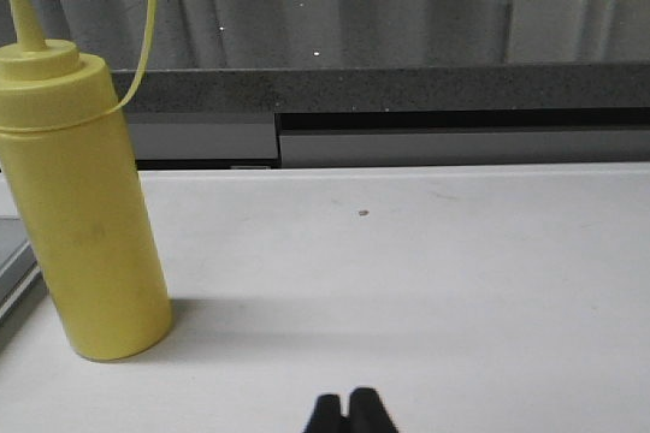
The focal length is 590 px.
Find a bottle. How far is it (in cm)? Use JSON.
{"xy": [77, 199], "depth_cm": 29.3}
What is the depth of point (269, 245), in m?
0.461
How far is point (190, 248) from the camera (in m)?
0.461
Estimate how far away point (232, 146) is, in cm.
57.5
